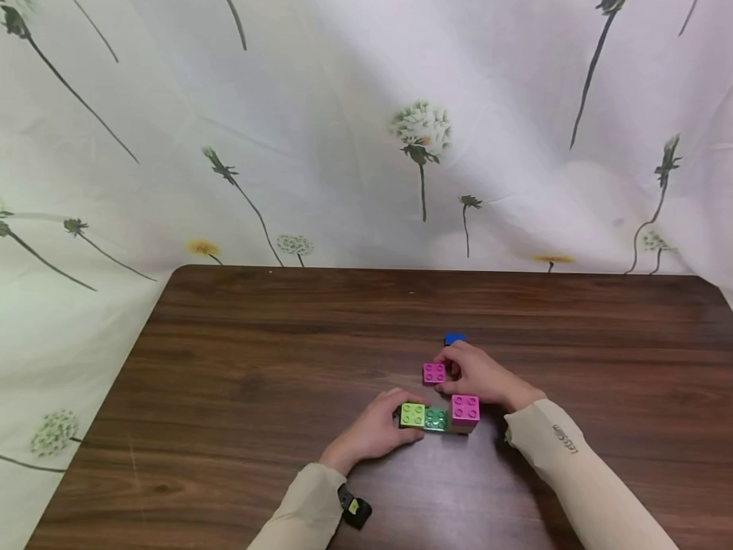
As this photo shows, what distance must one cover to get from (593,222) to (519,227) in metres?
0.13

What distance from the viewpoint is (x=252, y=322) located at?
0.67 metres

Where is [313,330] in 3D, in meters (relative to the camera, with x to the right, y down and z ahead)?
(-0.091, 0.105, 0.652)

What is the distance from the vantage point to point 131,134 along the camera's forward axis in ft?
1.57

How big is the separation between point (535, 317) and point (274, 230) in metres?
0.47

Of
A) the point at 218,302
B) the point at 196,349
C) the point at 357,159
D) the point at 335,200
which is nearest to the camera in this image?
the point at 357,159

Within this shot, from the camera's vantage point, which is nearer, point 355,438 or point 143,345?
point 355,438

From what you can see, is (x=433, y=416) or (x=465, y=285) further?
(x=465, y=285)

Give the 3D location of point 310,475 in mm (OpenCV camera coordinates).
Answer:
(-63, 250, 426)

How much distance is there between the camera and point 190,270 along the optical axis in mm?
761

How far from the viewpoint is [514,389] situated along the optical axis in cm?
47.0

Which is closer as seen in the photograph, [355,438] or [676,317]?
[355,438]

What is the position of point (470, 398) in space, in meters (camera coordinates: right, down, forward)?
(0.127, 0.168, 0.466)

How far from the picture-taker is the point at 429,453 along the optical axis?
1.706 ft

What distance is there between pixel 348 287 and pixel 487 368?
0.993 ft

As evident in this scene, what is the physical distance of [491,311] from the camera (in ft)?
2.13

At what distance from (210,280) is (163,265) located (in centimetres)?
8.8

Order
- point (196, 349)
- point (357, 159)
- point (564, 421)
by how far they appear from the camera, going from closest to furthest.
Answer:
1. point (564, 421)
2. point (357, 159)
3. point (196, 349)

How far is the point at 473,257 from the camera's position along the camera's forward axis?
26.81 inches

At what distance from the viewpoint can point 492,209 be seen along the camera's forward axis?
19.80 inches

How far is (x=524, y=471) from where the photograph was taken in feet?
1.65

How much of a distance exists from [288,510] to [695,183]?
25.78 inches

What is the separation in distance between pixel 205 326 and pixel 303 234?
25.0 centimetres
